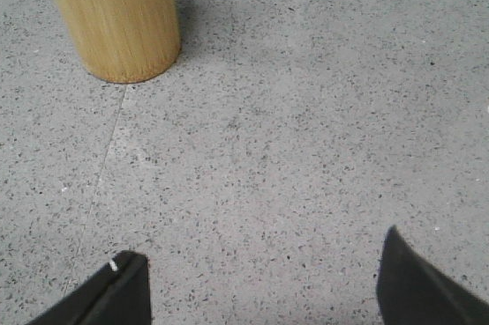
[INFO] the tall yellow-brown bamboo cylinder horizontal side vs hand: left
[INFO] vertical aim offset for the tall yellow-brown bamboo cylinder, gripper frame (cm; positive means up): 6.7
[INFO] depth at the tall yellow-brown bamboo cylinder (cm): 27.1
